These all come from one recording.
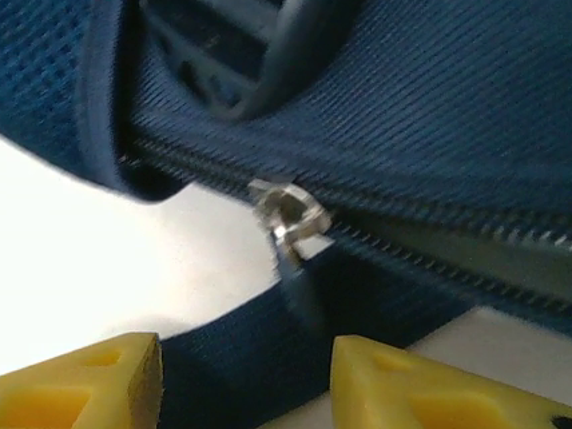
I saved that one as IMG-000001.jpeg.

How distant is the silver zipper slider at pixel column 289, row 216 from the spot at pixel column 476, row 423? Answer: The distance is about 3.8 cm.
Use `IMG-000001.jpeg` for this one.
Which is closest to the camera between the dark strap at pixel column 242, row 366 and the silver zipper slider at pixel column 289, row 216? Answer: Going with the silver zipper slider.
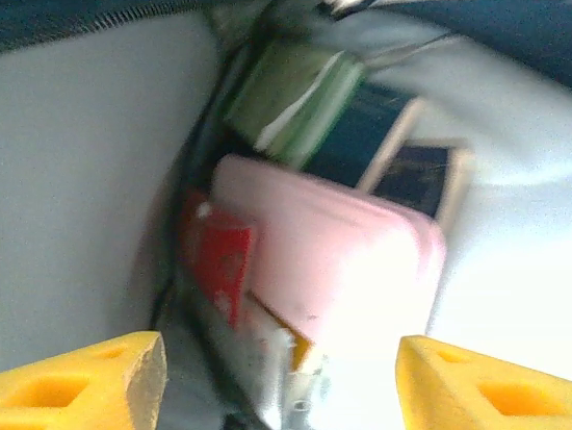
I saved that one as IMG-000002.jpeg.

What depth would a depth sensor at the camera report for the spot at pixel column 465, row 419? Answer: Roughly 6.4 cm.
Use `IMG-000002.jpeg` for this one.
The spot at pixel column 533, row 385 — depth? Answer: 7.1 cm, roughly.
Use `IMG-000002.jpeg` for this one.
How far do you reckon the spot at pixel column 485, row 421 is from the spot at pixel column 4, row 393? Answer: About 7.4 cm.
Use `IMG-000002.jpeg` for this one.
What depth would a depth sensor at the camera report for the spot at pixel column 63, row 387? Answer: Roughly 7.2 cm from the viewpoint.
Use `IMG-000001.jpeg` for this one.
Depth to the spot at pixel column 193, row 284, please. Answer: Maybe 12.3 cm.
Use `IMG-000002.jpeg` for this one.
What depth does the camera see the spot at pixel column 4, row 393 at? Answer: 6.4 cm or so.
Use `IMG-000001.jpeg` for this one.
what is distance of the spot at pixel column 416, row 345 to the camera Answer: 10.6 cm.
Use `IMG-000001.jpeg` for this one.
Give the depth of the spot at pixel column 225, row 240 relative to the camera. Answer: The depth is 12.3 cm.
